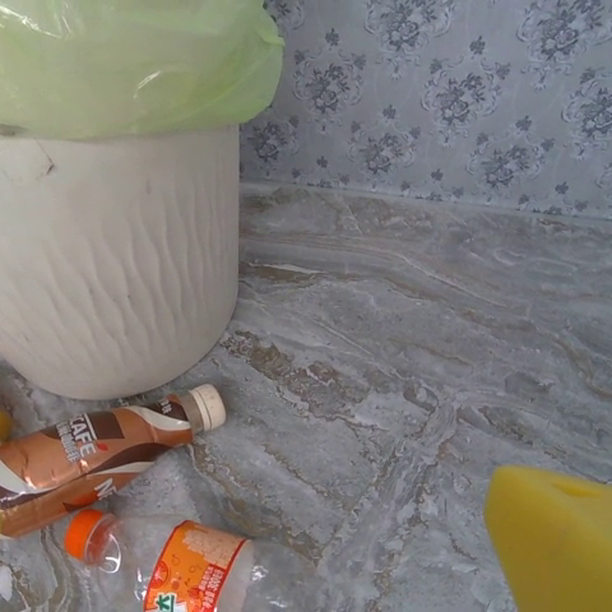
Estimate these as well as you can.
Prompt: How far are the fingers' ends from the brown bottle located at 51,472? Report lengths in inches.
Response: approx. 9.8 inches

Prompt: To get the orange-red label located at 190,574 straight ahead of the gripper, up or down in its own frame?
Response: down

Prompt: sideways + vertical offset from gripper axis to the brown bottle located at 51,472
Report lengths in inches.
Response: left 4.5 inches, down 5.9 inches

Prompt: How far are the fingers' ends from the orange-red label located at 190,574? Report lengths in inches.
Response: approx. 8.3 inches

